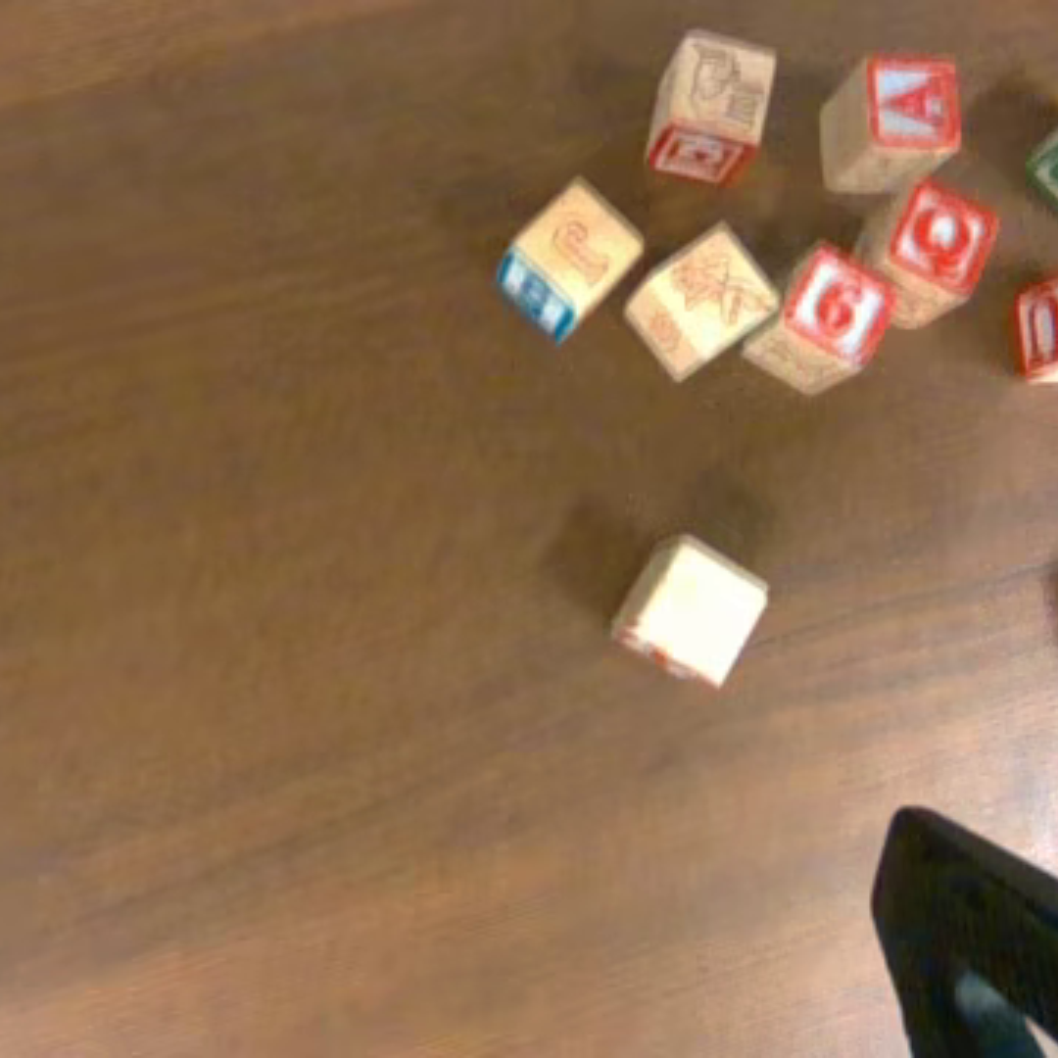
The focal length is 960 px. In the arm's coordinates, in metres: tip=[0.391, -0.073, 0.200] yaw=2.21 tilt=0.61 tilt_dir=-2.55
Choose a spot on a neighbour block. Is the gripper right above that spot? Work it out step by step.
Neighbour block: pixel (703, 298)
Where the gripper would land: (390, 736)
Offset right in the image ≈ 0.096 m
Offset up in the image ≈ 0.138 m
Image right, in the arm's axes = (cos(yaw), sin(yaw)) = (cos(2.21), sin(2.21)) = (-0.597, 0.803)
Image up, in the arm's axes = (-sin(yaw), cos(yaw)) = (-0.803, -0.597)
Move = offset right * image right + offset up * image up = 0.096 * (-0.597, 0.803) + 0.138 * (-0.803, -0.597) = (-0.168, -0.005) m
Target = tip + move = (0.391, -0.073) + (-0.168, -0.005) = (0.223, -0.078) m
Distance to move = sqrt((-0.168)^2 + (-0.005)^2) = 0.168 m
Lined up (within 0.02 m)? 0.168 >= 0.02, so no
